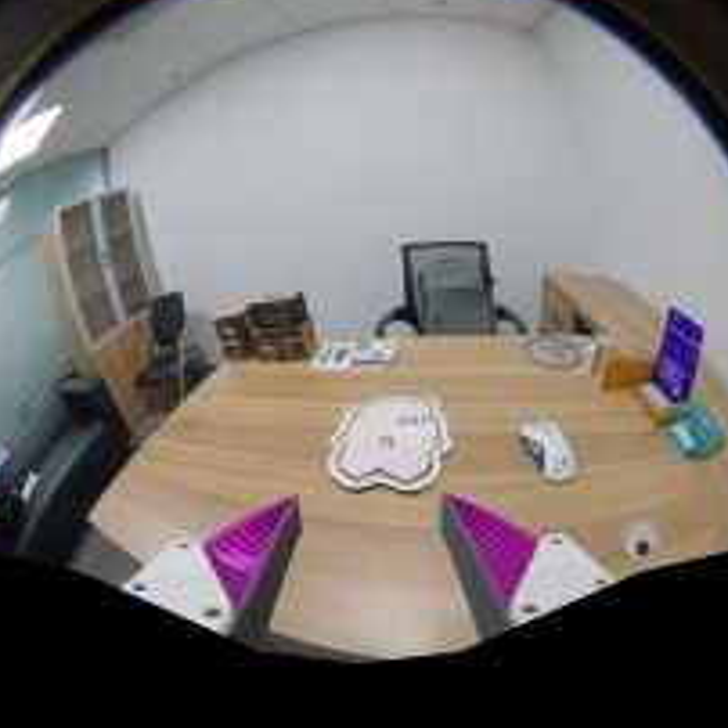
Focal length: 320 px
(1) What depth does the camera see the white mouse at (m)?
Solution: 0.389
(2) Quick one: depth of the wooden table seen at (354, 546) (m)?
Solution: 0.347
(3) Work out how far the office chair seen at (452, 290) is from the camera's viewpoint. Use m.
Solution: 1.311
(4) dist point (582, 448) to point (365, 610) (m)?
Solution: 0.404
